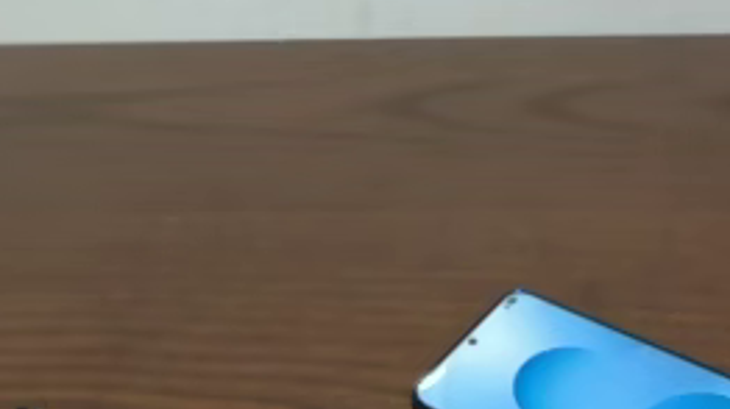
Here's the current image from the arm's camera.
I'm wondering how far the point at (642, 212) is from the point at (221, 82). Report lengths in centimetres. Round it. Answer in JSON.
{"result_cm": 28}

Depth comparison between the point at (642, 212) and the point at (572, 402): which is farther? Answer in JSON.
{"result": "point at (642, 212)"}

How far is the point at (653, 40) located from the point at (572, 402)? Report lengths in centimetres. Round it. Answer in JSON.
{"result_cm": 34}

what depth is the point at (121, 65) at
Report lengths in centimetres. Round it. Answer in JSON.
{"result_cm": 60}

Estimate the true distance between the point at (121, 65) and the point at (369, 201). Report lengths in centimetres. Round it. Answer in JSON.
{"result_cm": 24}

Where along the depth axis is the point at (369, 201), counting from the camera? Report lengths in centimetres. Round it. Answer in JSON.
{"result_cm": 45}

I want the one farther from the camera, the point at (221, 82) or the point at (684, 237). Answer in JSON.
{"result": "point at (221, 82)"}

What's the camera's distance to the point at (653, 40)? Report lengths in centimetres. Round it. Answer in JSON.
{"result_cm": 59}

